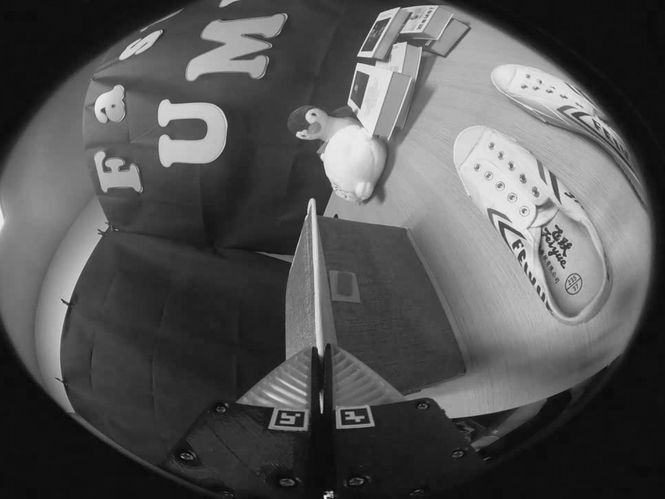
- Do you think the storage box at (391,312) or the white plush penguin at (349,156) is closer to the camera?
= storage box
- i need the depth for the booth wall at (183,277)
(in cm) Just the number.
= 84.2
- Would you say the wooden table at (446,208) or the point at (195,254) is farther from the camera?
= point at (195,254)
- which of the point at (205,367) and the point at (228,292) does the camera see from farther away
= point at (228,292)
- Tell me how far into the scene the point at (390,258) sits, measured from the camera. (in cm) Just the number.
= 28.4
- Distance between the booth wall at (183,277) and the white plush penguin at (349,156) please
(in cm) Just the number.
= 88.5
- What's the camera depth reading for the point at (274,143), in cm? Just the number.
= 71.1
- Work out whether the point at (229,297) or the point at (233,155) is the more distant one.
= point at (229,297)
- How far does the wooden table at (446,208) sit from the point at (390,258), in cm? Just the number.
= 12.0
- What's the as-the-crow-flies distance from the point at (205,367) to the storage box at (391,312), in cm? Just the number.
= 78.0
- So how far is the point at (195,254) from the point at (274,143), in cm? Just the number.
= 68.4
